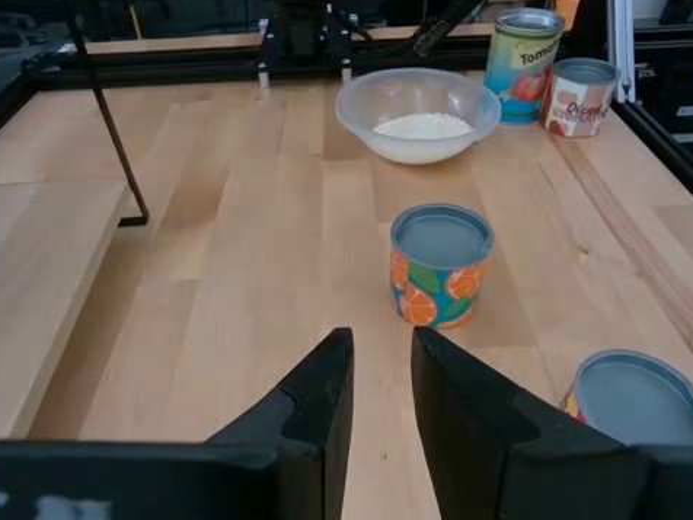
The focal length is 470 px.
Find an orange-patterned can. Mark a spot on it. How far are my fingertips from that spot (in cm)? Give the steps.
Where the fingertips would meet: pixel (379, 345), depth ≈ 11.0 cm
Orange-patterned can: pixel (441, 268), depth ≈ 27.7 cm
Ahead = object depth − fingertip depth = 27.7 − 11.0 = 16.7 cm
Right of the fingertips ≈ 5.2 cm
Down from the fingertips ≈ -1.6 cm
Total distance = √(ahead² + right² + down²) = √(16.7² + 5.2² + (-1.6)²) = 17.6 cm
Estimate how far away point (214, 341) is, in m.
0.32
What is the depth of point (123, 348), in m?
0.32
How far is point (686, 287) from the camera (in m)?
0.34
